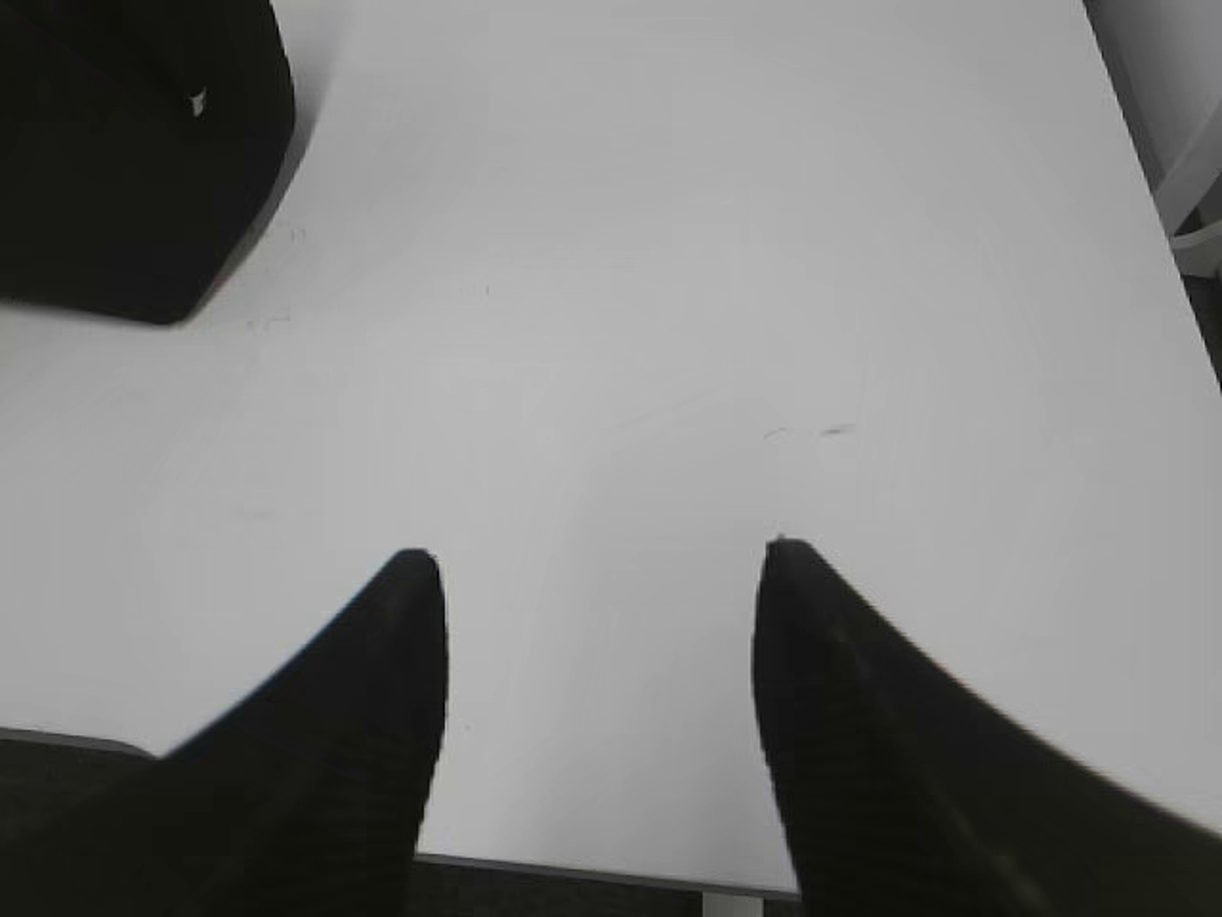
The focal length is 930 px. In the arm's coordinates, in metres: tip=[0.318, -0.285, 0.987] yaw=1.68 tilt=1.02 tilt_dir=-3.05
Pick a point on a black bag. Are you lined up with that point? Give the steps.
Black bag: pixel (146, 109)
Where the gripper would land if lowered straight down: (575, 872)
Gap right in the picture ≈ -0.155 m
Gap up in the picture ≈ 0.235 m
Picture right, in the arm's axes = (cos(yaw), sin(yaw)) = (cos(1.68), sin(1.68)) = (-0.109, 0.994)
Picture up, in the arm's axes = (-sin(yaw), cos(yaw)) = (-0.994, -0.109)
Move = gap right * picture right + gap up * picture up = -0.155 * (-0.109, 0.994) + 0.235 * (-0.994, -0.109) = (-0.217, -0.180) m
Target = tip + move = (0.318, -0.285) + (-0.217, -0.180) = (0.101, -0.465) m
Length of the move = sqrt((-0.217)^2 + (-0.180)^2) = 0.282 m
Lined up (within 0.02 m)? 0.282 >= 0.02, so no
